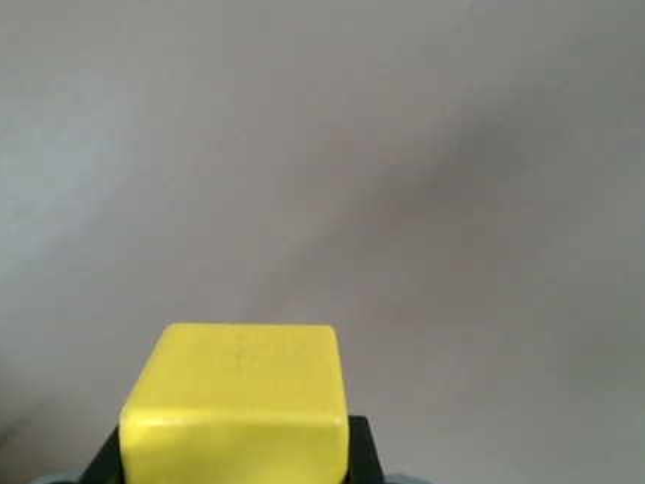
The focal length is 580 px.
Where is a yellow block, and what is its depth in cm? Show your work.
Pixel: (233, 419)
Endpoints: (123, 459), (347, 459)
Apparent size = 347 − 123 = 224 px
Physical size ≈ 5.1 cm
Distance = focal length × physical size ÷ apparent size = 580 × 5.1 ÷ 224 = 13.2 cm
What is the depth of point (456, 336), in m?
0.52
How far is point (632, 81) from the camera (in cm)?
48.9
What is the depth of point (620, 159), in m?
0.50
